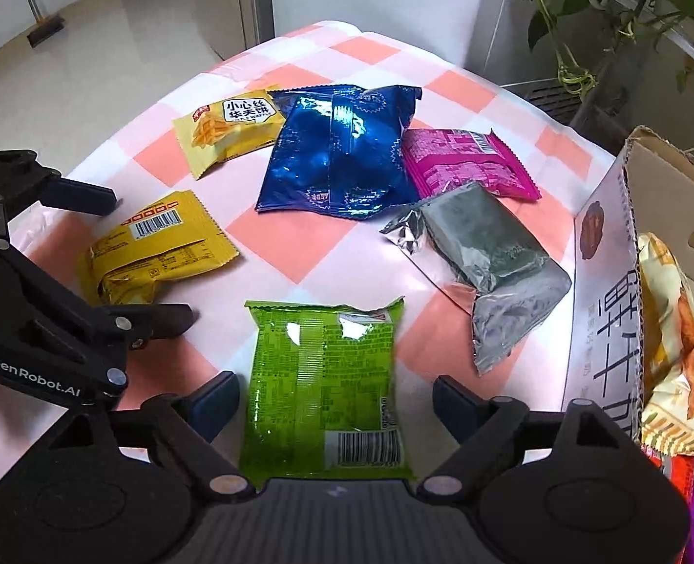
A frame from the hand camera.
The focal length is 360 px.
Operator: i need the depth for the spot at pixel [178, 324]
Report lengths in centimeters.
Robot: 15 centimeters
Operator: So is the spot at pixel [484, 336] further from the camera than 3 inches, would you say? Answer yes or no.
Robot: yes
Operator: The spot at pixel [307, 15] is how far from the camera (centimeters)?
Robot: 50 centimeters
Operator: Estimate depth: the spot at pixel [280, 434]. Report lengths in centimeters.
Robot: 13 centimeters
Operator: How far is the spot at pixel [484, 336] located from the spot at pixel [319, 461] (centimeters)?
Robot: 9 centimeters
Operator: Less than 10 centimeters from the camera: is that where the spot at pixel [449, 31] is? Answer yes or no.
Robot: no
